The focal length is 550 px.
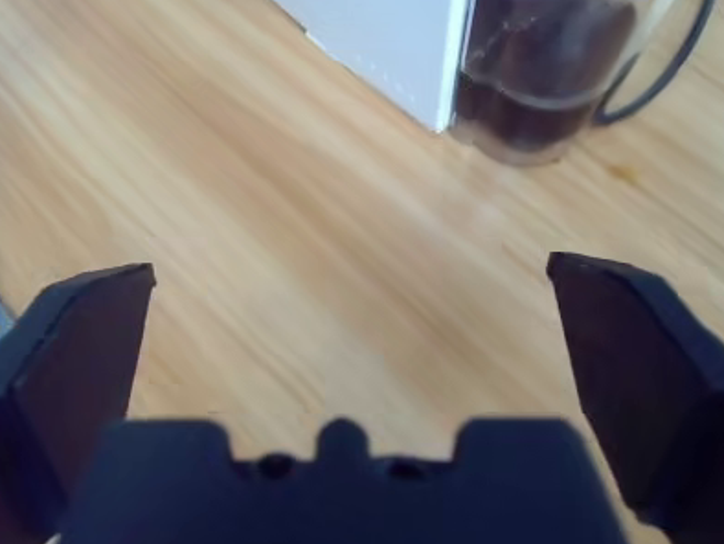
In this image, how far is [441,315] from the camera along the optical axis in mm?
322

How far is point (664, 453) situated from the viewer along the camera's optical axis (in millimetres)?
83

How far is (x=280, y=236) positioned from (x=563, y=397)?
0.628ft

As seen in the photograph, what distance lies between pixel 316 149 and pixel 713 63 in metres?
0.263

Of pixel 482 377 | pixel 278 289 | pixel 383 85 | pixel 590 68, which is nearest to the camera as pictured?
pixel 590 68

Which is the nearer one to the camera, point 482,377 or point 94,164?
point 482,377

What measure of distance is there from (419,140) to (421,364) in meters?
0.147

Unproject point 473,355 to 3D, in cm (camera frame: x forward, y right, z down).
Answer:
(31.3, 6.3, 4.8)

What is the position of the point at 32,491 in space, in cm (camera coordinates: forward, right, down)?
(7.9, -4.9, 3.3)

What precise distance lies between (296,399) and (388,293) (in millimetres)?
83

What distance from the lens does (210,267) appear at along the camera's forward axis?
0.340 meters

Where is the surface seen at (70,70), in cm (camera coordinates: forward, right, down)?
(39.8, -21.4, -14.8)

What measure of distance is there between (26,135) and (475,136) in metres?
0.310

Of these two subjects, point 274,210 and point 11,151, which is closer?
point 274,210

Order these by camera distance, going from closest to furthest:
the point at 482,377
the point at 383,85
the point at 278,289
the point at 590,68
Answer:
1. the point at 590,68
2. the point at 482,377
3. the point at 278,289
4. the point at 383,85

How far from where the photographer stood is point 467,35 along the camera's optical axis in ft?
0.913

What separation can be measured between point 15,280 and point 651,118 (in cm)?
42.0

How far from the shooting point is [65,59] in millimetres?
401

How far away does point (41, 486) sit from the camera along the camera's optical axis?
0.079 metres

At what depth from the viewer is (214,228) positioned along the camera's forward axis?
0.348 metres

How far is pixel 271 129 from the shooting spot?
0.371 metres

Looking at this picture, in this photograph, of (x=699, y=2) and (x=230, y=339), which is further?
(x=699, y=2)

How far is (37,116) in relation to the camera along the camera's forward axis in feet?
1.267
